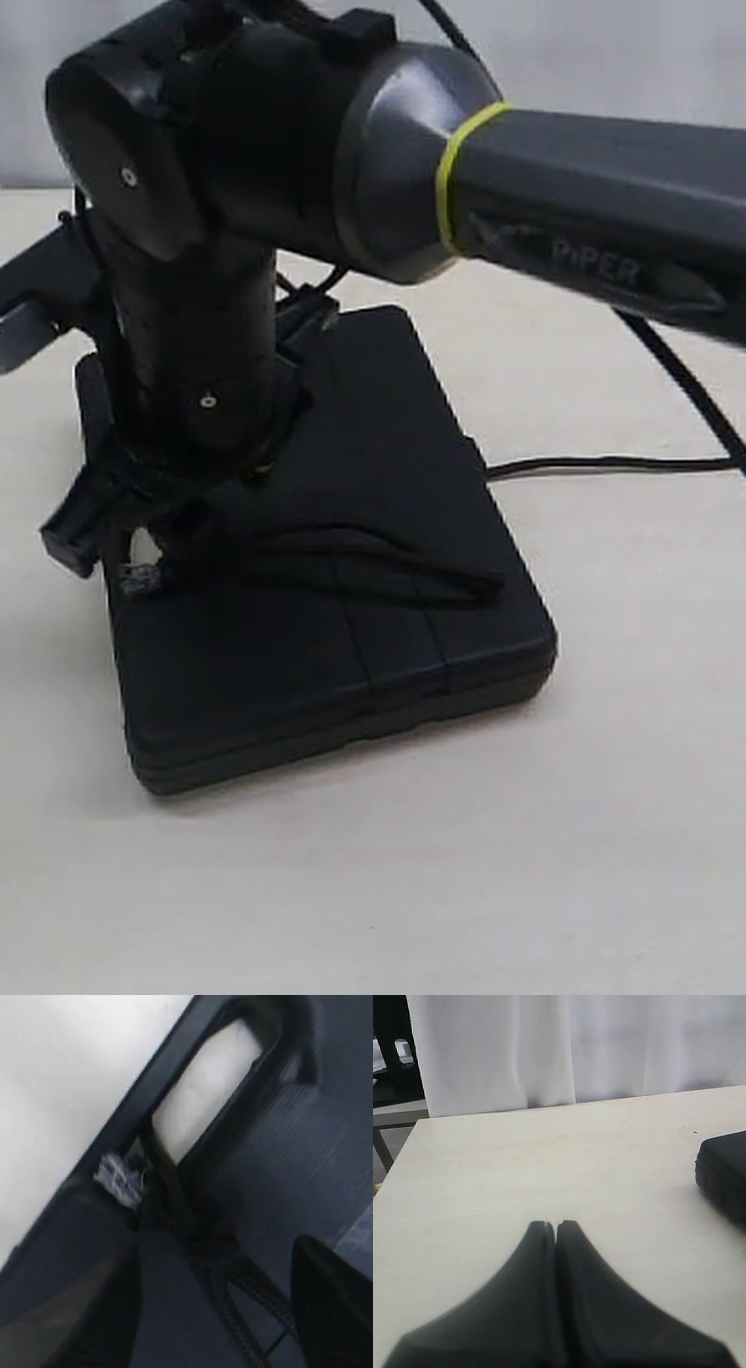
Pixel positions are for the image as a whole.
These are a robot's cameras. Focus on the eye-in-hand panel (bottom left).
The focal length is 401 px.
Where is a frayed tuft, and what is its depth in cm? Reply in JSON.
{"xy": [116, 1177], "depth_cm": 15.9}
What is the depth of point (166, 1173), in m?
0.162
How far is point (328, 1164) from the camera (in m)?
0.161
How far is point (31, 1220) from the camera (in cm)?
21.7
